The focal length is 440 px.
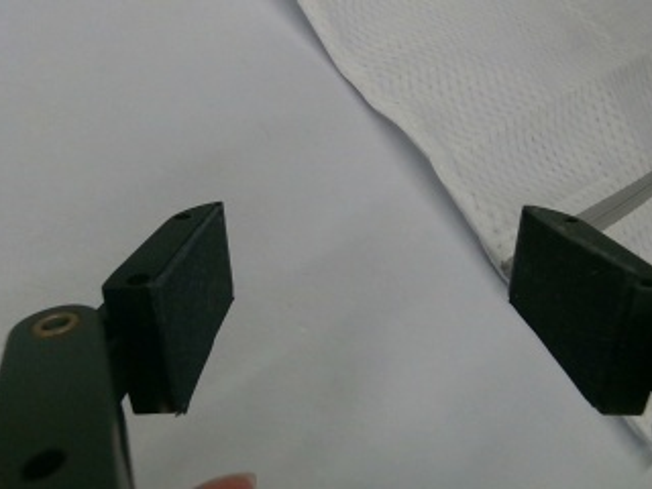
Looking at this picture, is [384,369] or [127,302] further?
[384,369]

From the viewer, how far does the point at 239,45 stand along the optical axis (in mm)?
238

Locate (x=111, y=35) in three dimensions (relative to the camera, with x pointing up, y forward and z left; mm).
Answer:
(106, 226, 109)

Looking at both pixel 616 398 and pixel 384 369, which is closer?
pixel 616 398

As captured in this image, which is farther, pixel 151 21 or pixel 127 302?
pixel 151 21

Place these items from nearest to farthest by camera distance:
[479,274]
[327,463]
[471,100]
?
1. [327,463]
2. [479,274]
3. [471,100]

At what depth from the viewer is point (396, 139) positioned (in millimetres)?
225

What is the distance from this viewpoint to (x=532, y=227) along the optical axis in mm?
96

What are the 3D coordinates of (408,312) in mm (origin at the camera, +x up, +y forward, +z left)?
(-28, 179, -34)

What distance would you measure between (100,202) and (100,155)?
2.4 centimetres

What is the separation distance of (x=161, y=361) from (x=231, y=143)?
15.0 cm

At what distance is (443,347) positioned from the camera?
175mm

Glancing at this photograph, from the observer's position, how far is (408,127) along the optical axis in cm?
22.7

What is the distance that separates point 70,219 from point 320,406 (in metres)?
0.120

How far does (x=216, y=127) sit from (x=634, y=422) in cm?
21.8

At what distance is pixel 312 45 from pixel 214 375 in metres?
0.186

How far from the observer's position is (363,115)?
0.752 feet

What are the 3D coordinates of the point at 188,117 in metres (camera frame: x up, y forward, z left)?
(0.060, 0.209, 0.064)

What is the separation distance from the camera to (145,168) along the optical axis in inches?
7.55

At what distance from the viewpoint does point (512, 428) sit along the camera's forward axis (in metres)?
0.164

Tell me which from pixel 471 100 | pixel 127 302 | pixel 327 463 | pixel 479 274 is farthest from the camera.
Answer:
pixel 471 100

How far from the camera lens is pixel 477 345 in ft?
0.582

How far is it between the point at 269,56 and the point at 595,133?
0.627ft
